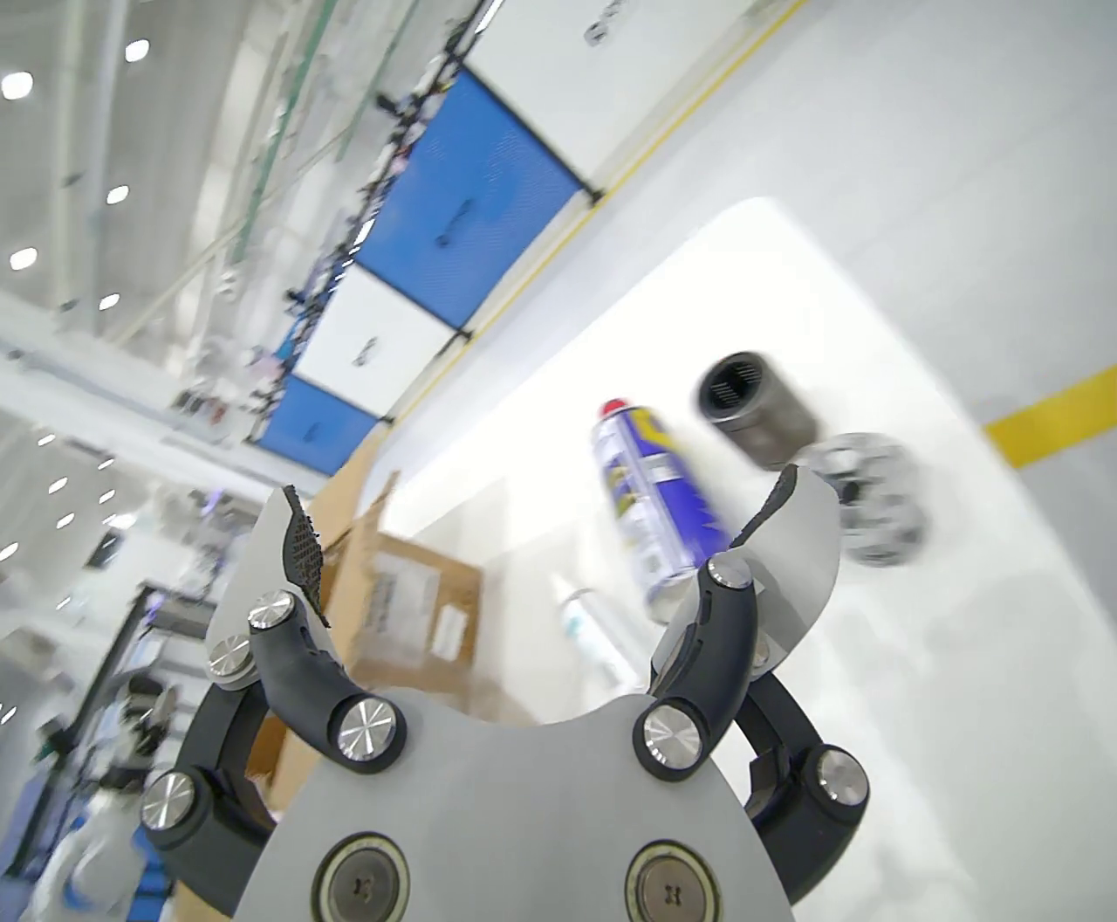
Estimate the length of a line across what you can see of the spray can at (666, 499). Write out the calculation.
Physical size ≈ 6.0 cm
Edges: (616, 519), (698, 487)
Apparent size = sqrt((698 - 616)^2 + (519 - 487)^2) = 88 px
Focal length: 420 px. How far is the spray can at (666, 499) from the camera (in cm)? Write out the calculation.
Depth = focal length * physical size / apparent size = 420 * 6.0 / 88 = 28.6 cm
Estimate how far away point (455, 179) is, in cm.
262.8
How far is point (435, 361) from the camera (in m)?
3.953
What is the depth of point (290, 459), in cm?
471.2
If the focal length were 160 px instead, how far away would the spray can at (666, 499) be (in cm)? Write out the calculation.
Depth = focal length * physical size / apparent size = 160 * 6.0 / 88 = 10.9 cm
